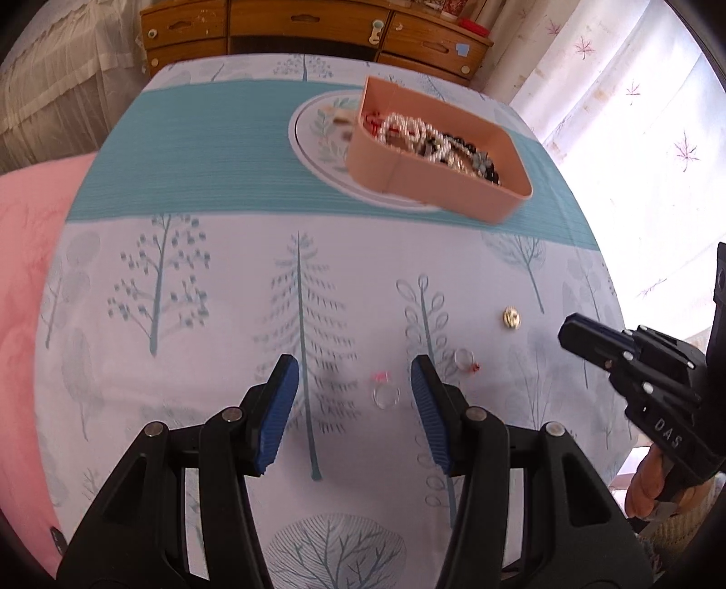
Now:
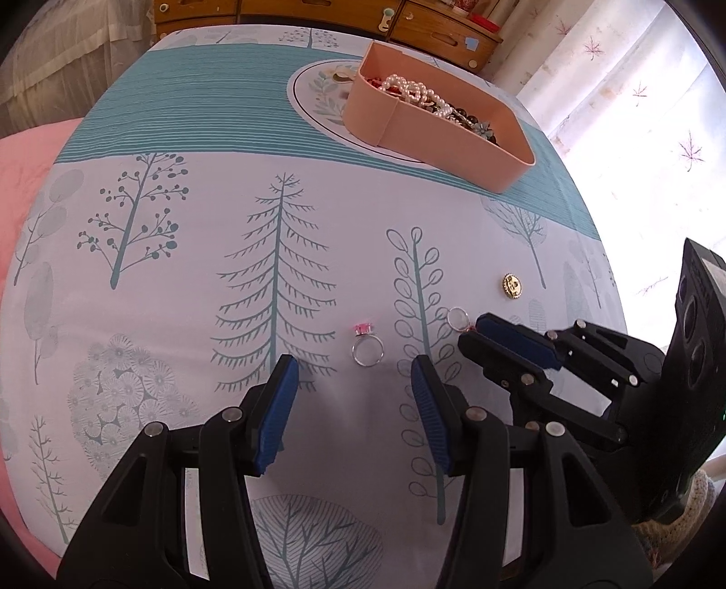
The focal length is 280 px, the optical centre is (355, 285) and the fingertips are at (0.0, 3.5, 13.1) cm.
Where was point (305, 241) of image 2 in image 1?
[324, 301]
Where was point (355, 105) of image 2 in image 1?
[358, 155]
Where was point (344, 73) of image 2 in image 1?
[344, 115]
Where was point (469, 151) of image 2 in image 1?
[469, 193]
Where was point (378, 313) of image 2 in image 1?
[393, 361]
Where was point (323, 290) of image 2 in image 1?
[344, 345]
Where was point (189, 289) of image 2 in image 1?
[227, 354]
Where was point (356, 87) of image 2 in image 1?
[357, 137]
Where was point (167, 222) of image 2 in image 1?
[195, 289]
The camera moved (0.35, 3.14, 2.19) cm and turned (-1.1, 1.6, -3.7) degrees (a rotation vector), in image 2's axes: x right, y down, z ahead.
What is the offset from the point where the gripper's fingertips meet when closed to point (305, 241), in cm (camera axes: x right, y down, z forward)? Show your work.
In image 1: (324, 301)
Lens distortion: small
Without the rotation = (324, 301) rotated by (1.1, -1.6, 3.7) degrees = (315, 293)
Shift in y = 293 − 241 = 52 px
Pixels from centre = 293 − 285 = 8 px
Depth = (focal length × move down − pixels from centre × move ahead) / shift = (280 × 3.14 − 8 × 2.19) / 52 = (879.2 − 17.52) / 52 = 861.68 / 52 = 16.6 cm
Right of the camera = (x − centre x) × depth / focal length = (305 − 355) × 16.6 / 280 = -3.0 cm
Down from the camera = (y − centre y) × depth / focal length = (241 − 285) × 16.6 / 280 = -2.6 cm
Offset = (right, down, depth) − fingertips = (-3.0, -2.6, 16.6) − (0.0, 3.5, 13.1) = (-3.0, -6.1, 3.5) cm
If I closed now, would that point be between the fingertips? no
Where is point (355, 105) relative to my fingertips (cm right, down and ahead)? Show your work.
In image 1: (358, 155)
Lens distortion: too large to triangulate
Depth by eye ≈ 18.4 cm
Right of the camera ≈ 0.0 cm
Down from the camera ≈ -13.9 cm
Offset = (right, down, depth) − fingertips = (0.0, -13.9, 18.4) − (0.0, 3.5, 13.1) = (0.0, -17.4, 5.3) cm
If I closed now, would that point be between the fingertips? no
